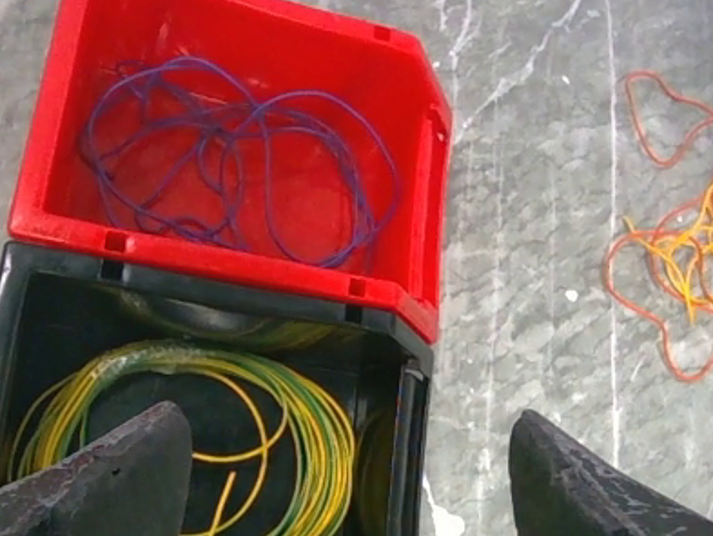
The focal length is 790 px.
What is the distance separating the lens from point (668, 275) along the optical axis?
0.46 m

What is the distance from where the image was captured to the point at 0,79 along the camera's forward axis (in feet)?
1.17

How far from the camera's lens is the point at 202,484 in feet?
1.09

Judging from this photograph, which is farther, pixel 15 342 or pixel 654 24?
pixel 654 24

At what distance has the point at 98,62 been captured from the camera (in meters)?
0.32

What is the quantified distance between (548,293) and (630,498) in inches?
13.29

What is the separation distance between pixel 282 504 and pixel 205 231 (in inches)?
5.03

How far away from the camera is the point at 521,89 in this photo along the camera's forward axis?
0.46 meters

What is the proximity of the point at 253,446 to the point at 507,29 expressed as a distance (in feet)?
0.92

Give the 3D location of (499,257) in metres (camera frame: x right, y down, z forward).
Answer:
(0.077, -0.005, 0.421)

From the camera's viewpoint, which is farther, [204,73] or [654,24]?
[654,24]

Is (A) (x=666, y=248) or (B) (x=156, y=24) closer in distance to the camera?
(B) (x=156, y=24)

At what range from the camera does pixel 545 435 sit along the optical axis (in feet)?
0.41

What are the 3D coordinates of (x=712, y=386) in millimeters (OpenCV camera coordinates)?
(209, 69, 449)

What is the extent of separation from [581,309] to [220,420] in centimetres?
20.9

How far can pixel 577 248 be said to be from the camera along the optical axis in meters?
0.44

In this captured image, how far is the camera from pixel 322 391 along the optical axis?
35.5 cm

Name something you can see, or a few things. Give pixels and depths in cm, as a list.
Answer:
- black bin [20,322]: 25.8 cm
- bins [231,158]: 37.9 cm
